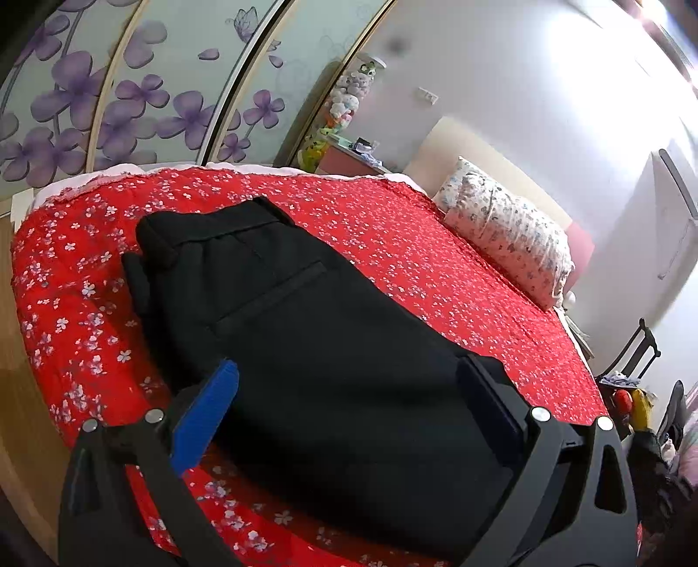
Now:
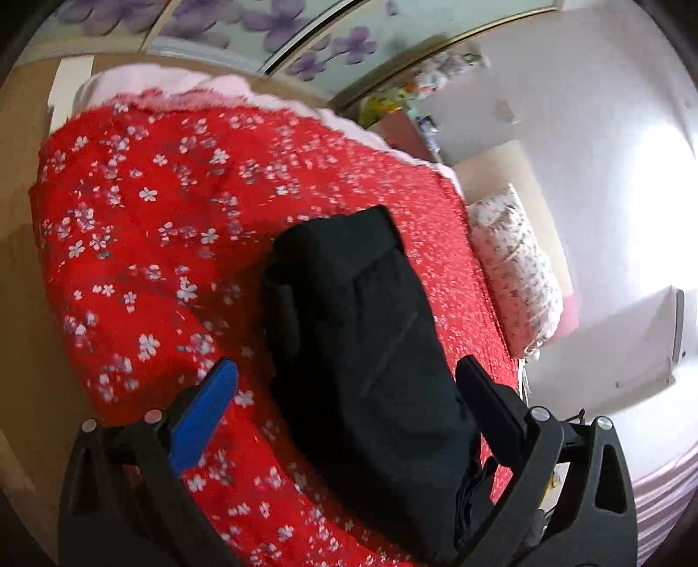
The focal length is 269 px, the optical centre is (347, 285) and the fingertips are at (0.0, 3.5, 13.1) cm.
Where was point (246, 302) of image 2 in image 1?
[127, 287]
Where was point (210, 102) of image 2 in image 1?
[101, 182]
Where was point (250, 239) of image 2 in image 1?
[132, 250]
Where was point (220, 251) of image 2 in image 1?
[112, 262]
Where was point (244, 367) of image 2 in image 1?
[129, 334]
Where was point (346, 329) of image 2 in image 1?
[185, 274]
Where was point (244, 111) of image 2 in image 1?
[127, 180]
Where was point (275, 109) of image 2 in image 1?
[156, 172]
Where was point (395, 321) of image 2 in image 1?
[274, 274]
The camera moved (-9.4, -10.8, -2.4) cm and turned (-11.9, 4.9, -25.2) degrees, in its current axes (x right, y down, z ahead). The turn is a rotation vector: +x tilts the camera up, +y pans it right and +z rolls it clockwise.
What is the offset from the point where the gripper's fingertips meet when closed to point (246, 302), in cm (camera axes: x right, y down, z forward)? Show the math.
Match in image 1: (127, 287)
Lens distortion: too large to triangulate
Estimated depth ≈ 15.3 cm
Right of the camera ≈ -6.1 cm
Down from the camera ≈ 1.0 cm
Offset = (right, down, depth) - fingertips = (-6.1, 1.0, 15.3) - (0.0, 3.5, 13.1) = (-6.1, -2.5, 2.2) cm
Between the fingers? no
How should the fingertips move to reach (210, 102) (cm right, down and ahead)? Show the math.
Match in image 1: (101, 182)
Lens distortion: too large to triangulate
Estimated depth ≈ 14.6 cm
Right of the camera ≈ -10.2 cm
Down from the camera ≈ -13.6 cm
Offset = (right, down, depth) - fingertips = (-10.2, -13.6, 14.6) - (0.0, 3.5, 13.1) = (-10.2, -17.1, 1.5) cm
Between the fingers? no
